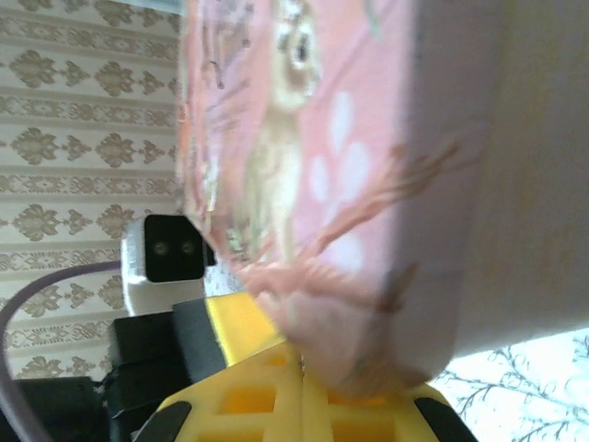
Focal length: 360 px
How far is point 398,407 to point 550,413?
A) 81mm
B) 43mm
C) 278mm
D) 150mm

A

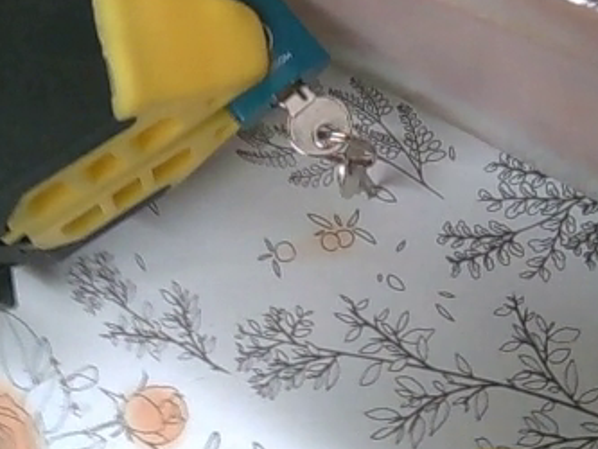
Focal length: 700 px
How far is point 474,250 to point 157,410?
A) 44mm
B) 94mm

B

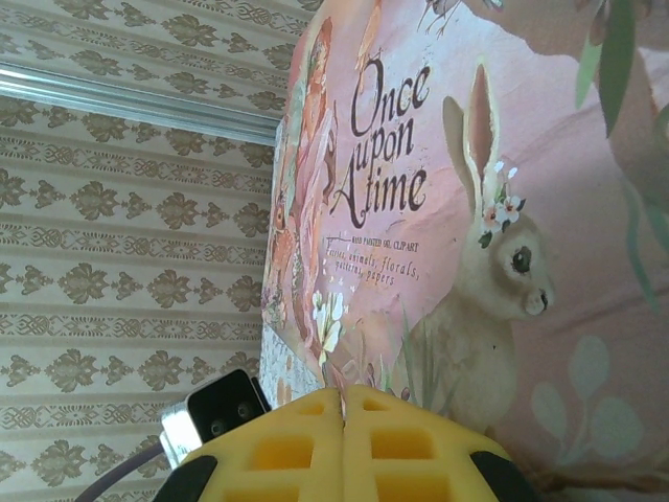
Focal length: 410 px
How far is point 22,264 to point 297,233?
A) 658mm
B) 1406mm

A

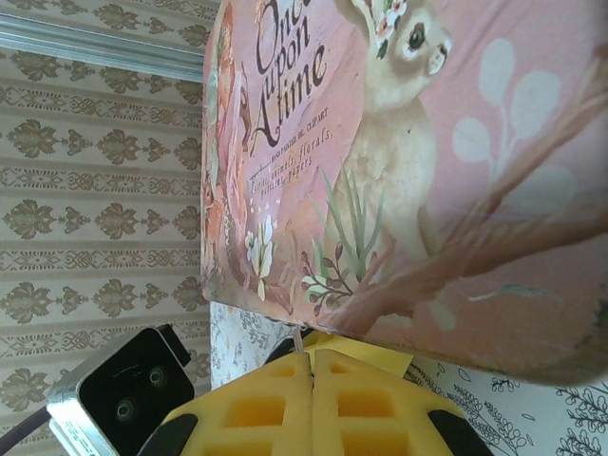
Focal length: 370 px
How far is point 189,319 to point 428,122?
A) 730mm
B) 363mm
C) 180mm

A

